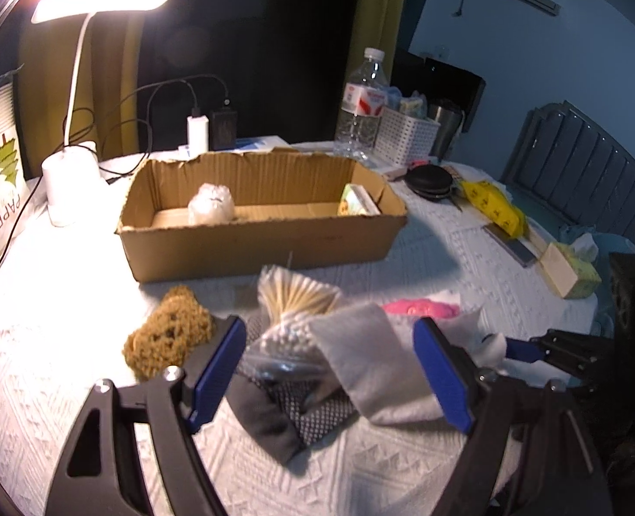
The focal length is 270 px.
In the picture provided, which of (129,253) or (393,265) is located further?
(393,265)

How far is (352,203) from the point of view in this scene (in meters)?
0.28

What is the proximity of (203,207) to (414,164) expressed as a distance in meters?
0.42

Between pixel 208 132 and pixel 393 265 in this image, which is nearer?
pixel 393 265

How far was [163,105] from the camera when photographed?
53.1 cm

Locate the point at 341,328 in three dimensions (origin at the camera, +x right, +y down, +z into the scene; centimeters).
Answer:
(1.4, 4.1, 15.0)

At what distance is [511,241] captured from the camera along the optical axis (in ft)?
1.22

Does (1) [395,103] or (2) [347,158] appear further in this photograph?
(1) [395,103]

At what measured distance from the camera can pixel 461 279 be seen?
0.29m

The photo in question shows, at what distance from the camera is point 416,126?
1.469 feet

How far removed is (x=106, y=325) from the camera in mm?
163

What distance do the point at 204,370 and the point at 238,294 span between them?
0.15 metres

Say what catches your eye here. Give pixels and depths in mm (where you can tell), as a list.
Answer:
- tissue box (568, 270)
- lit desk lamp (68, 162)
- water bottle (362, 101)
- black case (429, 179): 403 mm
- yellow packet (495, 208): 394 mm
- dark mesh cloth (277, 410)

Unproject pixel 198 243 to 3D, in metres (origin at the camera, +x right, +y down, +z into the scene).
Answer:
(-0.090, -0.011, 0.186)

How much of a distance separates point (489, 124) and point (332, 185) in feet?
6.44

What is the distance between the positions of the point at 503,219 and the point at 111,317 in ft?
1.82

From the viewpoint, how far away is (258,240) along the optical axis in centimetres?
20.4

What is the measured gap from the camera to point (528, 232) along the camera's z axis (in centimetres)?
40.0
